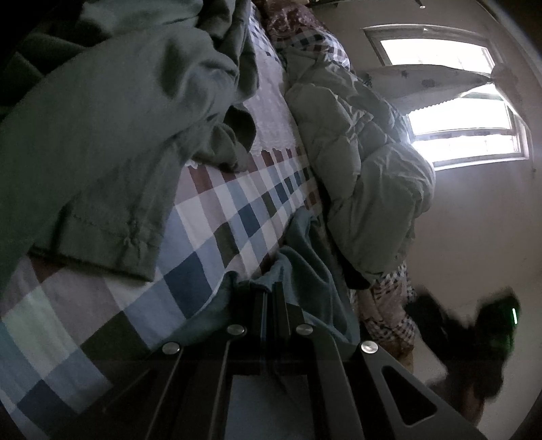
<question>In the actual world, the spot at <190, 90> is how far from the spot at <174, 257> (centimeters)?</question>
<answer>8.0</answer>
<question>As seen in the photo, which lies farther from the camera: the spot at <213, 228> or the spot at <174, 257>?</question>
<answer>spot at <213, 228></answer>
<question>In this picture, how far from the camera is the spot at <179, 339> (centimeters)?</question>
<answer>7.9</answer>
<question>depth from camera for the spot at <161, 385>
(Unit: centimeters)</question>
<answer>4.6</answer>
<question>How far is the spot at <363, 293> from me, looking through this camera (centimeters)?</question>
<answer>81.0</answer>
